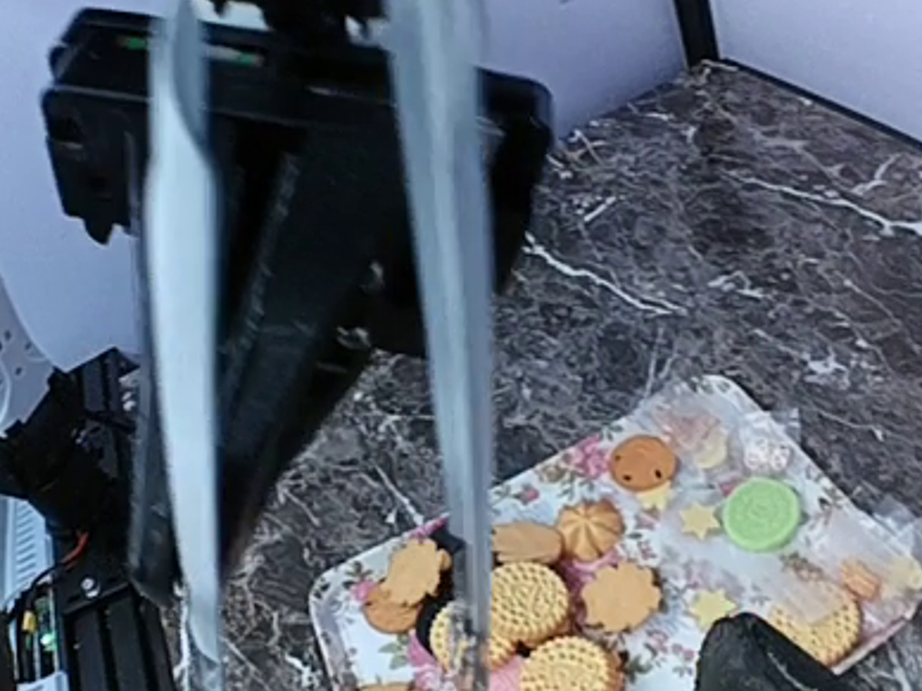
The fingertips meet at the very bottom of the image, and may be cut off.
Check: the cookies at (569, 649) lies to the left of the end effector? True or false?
false
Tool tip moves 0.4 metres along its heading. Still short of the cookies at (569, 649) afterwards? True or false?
false
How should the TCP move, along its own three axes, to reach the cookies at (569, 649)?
0.105 metres right, 0.244 metres down, 0.184 metres forward
